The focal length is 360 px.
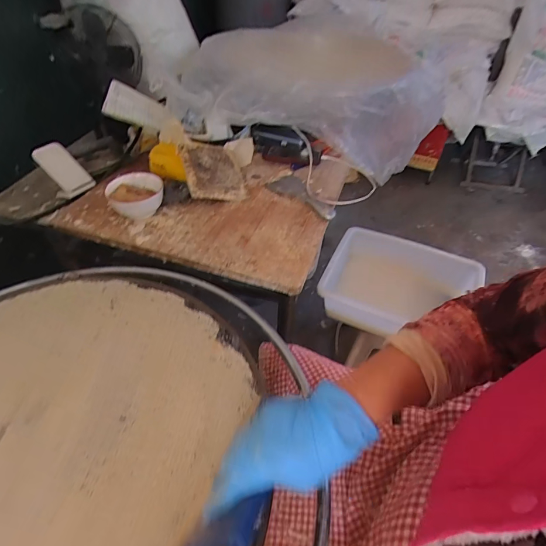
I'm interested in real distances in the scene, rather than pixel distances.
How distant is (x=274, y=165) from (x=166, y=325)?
0.575 m

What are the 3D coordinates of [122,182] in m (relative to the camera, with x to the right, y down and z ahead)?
(-0.339, -0.204, 0.809)

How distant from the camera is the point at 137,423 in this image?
45.7 cm

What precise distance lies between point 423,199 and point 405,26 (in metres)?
0.783

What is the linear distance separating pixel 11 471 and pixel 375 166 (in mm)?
991

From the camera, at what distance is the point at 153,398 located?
480 mm

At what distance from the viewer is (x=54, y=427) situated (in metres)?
0.452

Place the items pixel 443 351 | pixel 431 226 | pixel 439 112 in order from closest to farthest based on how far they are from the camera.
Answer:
pixel 443 351
pixel 439 112
pixel 431 226

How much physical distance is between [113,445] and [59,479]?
2.42 inches

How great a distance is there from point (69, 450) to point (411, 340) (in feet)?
1.372

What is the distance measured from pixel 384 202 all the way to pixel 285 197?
1032 millimetres

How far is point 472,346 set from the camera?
0.338m

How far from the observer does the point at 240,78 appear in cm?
96.2

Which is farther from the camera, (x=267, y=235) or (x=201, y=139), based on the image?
(x=201, y=139)

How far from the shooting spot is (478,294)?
36.0 centimetres

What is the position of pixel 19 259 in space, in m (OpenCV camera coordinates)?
(-0.759, -0.041, 1.076)

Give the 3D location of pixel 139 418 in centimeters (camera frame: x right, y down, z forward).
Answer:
(-17.2, 18.8, 46.1)

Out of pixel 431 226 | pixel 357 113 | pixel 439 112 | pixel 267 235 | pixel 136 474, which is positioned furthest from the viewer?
pixel 431 226

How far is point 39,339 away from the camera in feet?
1.775

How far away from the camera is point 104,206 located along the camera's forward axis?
81.8 centimetres

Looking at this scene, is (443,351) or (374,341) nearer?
(443,351)

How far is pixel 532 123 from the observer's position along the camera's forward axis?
1.469m

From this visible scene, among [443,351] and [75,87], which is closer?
[443,351]
